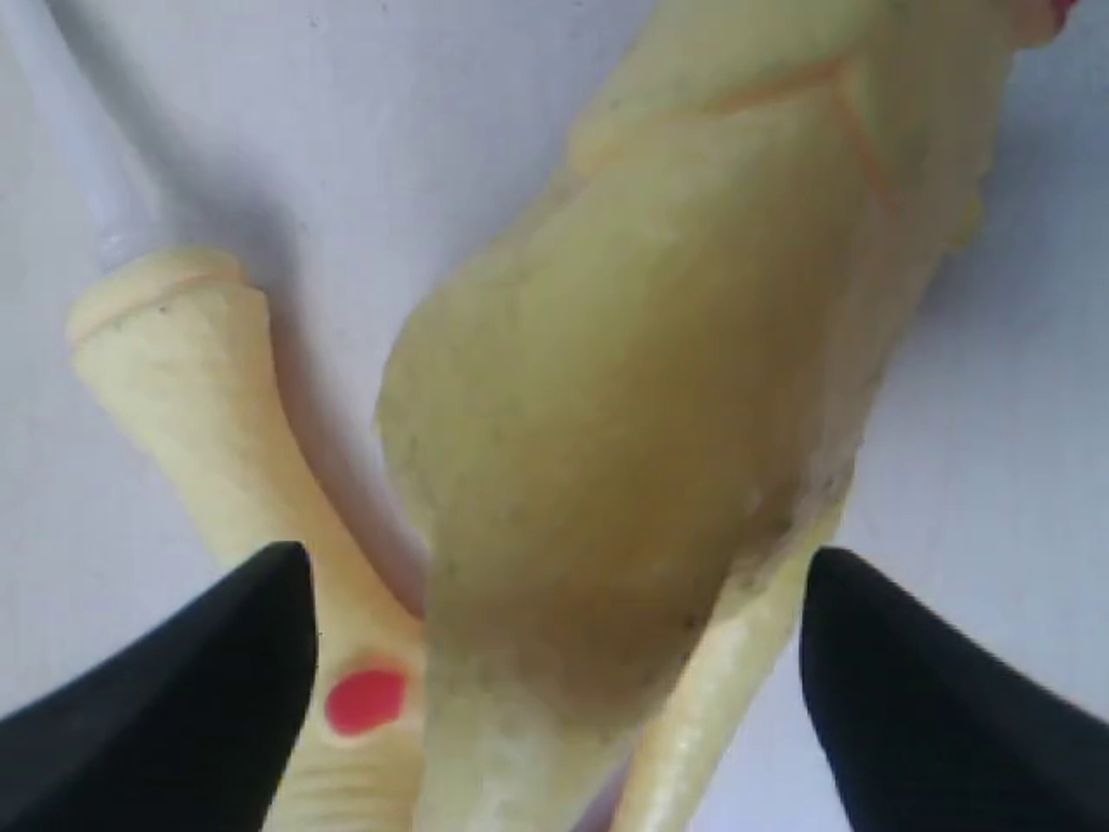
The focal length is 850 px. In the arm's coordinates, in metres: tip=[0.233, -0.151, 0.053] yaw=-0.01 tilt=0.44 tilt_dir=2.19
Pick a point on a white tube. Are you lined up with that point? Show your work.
White tube: pixel (71, 111)
Spot straight below the gripper: (564, 604)
Error right in the picture: about -0.139 m
Error up in the picture: about 0.096 m
Picture right, in the arm's axes = (cos(yaw), sin(yaw)) = (cos(-0.01), sin(-0.01)) = (1.000, -0.010)
Picture up, in the arm's axes = (-sin(yaw), cos(yaw)) = (0.010, 1.000)
Move = error right * picture right + error up * picture up = -0.139 * (1.000, -0.010) + 0.096 * (0.010, 1.000) = (-0.138, 0.097) m
Target = tip + move = (0.233, -0.151) + (-0.138, 0.097) = (0.095, -0.054) m
Distance to move = sqrt((-0.138)^2 + 0.097^2) = 0.169 m
Lined up (within 0.02 m)? 0.169 >= 0.02, so no
